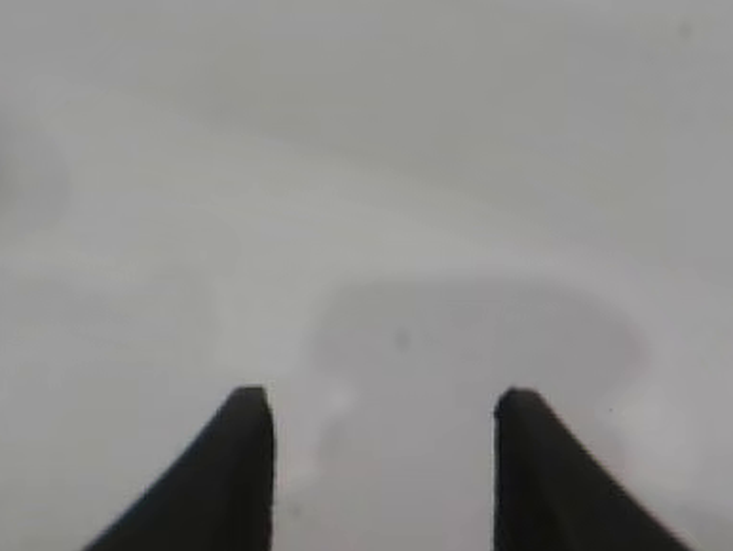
How far does the camera sit from the spot at column 276, row 297?
A: 11.8 inches
B: 49.3 inches
C: 24.1 inches
D: 100.8 inches
=> A
Is the spot at column 528, row 434 set back farther from the camera than the spot at column 711, row 204?
A: Yes
B: No
=> B
ok so the spot at column 238, row 447 and the spot at column 25, row 373, which one is further away from the camera in this shot
A: the spot at column 238, row 447
B: the spot at column 25, row 373
=> B
Depth of the spot at column 661, row 234 from the viewer?
A: 2.5 inches
B: 5.4 inches
C: 11.4 inches
D: 24.1 inches
=> C
Work out how far the spot at column 728, row 358 is from the camera's viewpoint.
A: 11.0 inches
B: 4.9 inches
C: 3.2 inches
D: 7.3 inches
=> A
